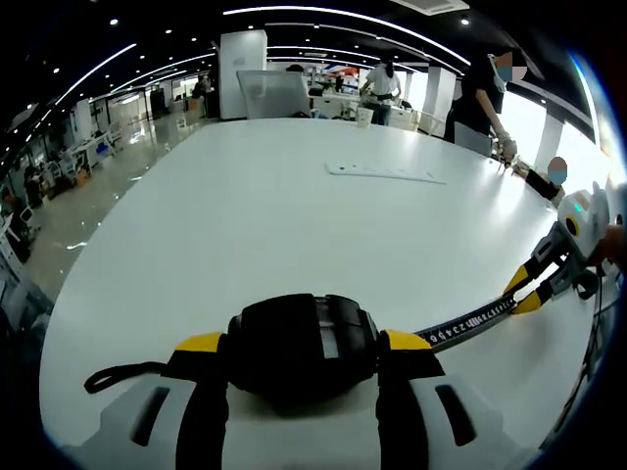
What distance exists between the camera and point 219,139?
569mm

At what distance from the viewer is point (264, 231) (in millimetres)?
253

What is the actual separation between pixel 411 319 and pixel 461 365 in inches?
3.04

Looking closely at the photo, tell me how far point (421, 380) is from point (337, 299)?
5.4 cm

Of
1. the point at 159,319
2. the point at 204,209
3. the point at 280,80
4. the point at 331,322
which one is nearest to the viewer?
the point at 331,322

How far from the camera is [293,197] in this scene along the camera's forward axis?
0.315m

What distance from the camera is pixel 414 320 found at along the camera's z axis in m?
0.171

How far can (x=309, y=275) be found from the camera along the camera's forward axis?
0.208 metres

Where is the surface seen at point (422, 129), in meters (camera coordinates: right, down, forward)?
(3.220, -3.081, 4.640)

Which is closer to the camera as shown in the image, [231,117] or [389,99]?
[389,99]

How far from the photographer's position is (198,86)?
12.308 feet

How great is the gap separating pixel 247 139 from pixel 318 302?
23.63 inches

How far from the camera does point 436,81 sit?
372.7 centimetres

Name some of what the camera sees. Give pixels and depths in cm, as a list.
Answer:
- black tape measure case (302, 342): 7.9 cm
- blade (464, 326): 15.4 cm
- table (294, 195): 31.9 cm

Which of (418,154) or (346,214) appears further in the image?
(418,154)

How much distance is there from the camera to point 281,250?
0.232 m

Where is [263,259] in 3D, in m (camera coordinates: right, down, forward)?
(-0.051, 0.024, 0.220)

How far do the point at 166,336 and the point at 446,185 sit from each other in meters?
0.582
